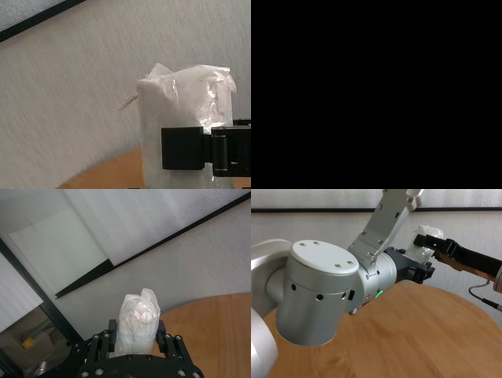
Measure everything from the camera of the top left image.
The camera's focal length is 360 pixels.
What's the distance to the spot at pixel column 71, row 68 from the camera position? 53.2 centimetres
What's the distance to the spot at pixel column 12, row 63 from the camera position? 49.6 centimetres
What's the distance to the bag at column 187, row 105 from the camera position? 15.5 centimetres
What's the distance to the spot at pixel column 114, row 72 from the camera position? 56.4 centimetres
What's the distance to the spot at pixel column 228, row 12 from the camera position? 63.1 centimetres
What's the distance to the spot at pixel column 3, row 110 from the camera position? 50.6 centimetres
